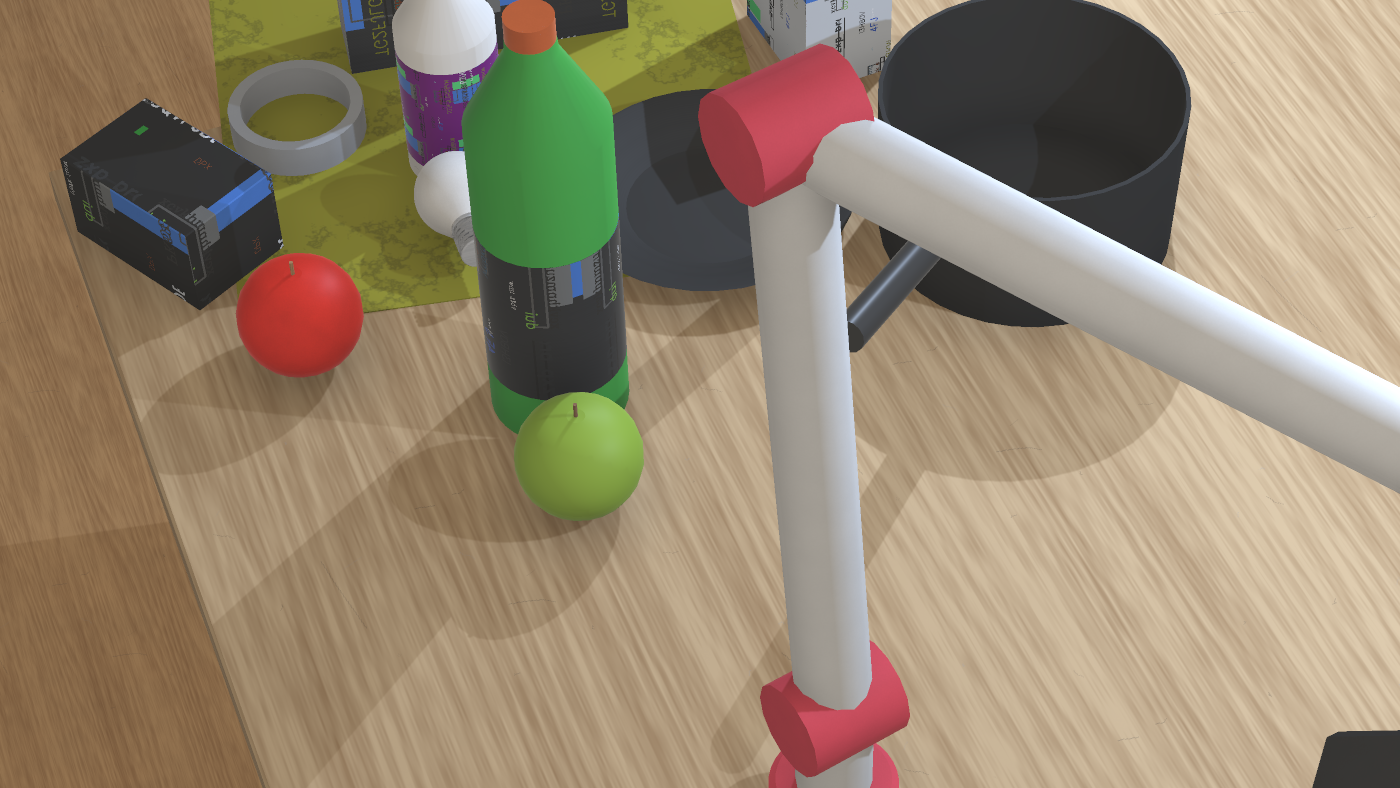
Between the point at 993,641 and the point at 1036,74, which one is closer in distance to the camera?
the point at 993,641

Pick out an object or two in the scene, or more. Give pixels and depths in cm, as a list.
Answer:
- pot (1034, 134): 207.3 cm
- box (173, 203): 195.2 cm

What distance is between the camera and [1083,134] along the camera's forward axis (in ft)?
6.796

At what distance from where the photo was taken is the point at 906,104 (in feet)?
6.615

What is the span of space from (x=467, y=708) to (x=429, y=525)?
14.3cm

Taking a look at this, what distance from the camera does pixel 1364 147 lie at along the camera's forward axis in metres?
2.062

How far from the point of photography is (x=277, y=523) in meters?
1.856

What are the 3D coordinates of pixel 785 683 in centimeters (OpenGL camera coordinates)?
(4.5, -15.4, -160.6)

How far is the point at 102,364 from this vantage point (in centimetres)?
295.7

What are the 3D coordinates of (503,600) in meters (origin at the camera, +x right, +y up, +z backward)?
(-0.118, -0.124, -1.810)

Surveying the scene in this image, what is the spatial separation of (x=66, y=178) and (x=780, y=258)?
0.759 m

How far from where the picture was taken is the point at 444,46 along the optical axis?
1.965 metres

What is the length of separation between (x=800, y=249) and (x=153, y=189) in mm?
702

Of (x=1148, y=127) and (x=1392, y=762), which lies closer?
(x=1392, y=762)

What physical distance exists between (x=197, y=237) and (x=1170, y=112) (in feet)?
2.090

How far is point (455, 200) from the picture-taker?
197.9 centimetres

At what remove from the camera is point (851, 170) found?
134.8cm
